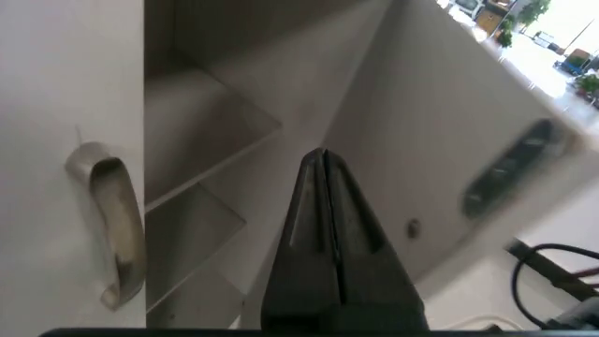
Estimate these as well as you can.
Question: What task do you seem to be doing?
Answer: Opening or closing a cabinet

Question: How much distance separates the camera from the spot at x=168, y=76, in inches? Digits only.
Answer: 15.4

Question: How far does the camera sit from the bare inner shelves at x=211, y=140, in inches? Digits only.
Answer: 13.2

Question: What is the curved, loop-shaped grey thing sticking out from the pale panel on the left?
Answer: A door handle

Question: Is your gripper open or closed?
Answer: Closed

